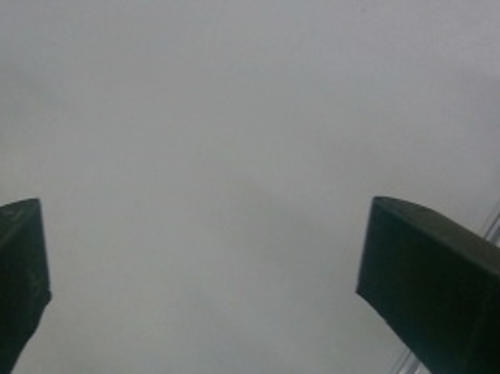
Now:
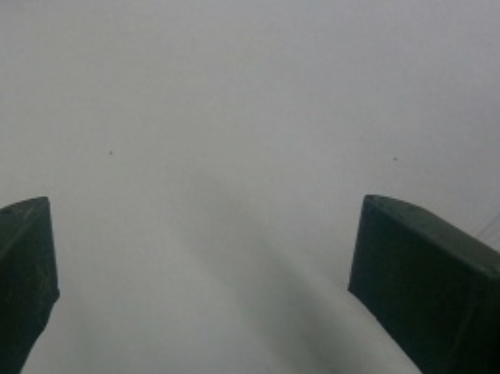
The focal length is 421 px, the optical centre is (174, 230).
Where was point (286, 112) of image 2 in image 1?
out of view
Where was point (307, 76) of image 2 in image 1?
[165, 352]
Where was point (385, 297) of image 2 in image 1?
on the gripper
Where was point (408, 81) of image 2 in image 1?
[240, 359]
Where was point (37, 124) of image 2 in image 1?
out of view
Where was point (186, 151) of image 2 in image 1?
out of view
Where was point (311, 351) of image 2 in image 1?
out of view
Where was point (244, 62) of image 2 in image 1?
[116, 336]
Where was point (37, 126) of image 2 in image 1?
out of view
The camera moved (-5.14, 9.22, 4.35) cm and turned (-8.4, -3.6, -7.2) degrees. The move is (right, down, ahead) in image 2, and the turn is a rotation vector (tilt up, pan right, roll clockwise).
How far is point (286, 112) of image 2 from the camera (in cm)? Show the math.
Same point in image 1: out of view, so can't triangulate
Depth by eye ≈ 16.7 cm
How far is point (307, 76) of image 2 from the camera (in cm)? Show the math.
Same point in image 1: (165, 352)
Lens distortion: small
Corrected for the turn = (165, 352) rotated by (8.4, 3.6, 7.2) degrees = (180, 287)
Parallax in y = 287 - 76 = 211 px
Pixels from centre = 287 - 230 = 57 px
Depth = (focal length × move down - pixels from centre × move ahead) / parallax = (421 × 9.22 - 57 × 4.35) / 211 = (3881.62 - 247.95) / 211 = 3633.67 / 211 = 17.2 cm
